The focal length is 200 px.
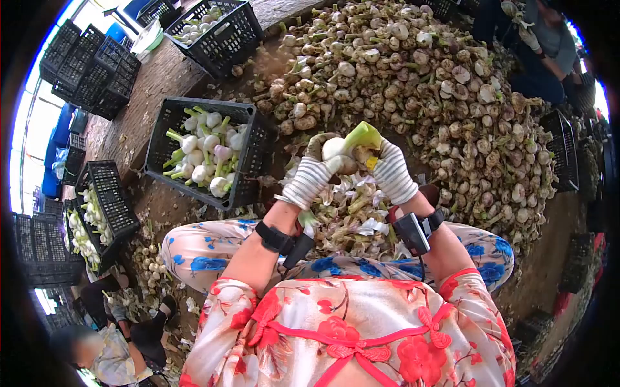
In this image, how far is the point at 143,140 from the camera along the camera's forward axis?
69.5cm

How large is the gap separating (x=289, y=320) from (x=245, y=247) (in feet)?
0.488

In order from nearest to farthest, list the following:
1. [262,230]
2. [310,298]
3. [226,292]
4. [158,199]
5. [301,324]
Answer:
[301,324] < [310,298] < [226,292] < [262,230] < [158,199]

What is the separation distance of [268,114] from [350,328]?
72.3 cm

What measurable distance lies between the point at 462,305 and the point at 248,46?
0.997m

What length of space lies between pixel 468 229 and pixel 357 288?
0.350 metres

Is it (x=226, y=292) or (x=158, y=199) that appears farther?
(x=158, y=199)

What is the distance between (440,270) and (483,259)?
13.6 cm

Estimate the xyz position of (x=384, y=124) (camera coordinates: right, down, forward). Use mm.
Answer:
(259, -221, 661)

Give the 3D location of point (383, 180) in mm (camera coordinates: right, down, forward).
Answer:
(109, -9, 298)

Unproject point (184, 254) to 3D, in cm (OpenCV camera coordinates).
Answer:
(-24.1, 12.9, 30.1)

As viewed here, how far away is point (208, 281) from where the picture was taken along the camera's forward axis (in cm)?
31.5

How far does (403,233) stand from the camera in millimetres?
272

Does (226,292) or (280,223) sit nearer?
(226,292)

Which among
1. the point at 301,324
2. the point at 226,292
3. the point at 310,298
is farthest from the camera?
the point at 226,292

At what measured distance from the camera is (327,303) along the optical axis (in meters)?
0.204

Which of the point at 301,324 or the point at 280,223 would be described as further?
the point at 280,223

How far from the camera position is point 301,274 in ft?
1.184

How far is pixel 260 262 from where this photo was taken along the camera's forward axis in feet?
0.967

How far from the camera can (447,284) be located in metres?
0.243

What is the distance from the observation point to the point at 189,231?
338 mm

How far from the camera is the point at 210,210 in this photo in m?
0.718

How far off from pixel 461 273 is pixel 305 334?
0.261 metres
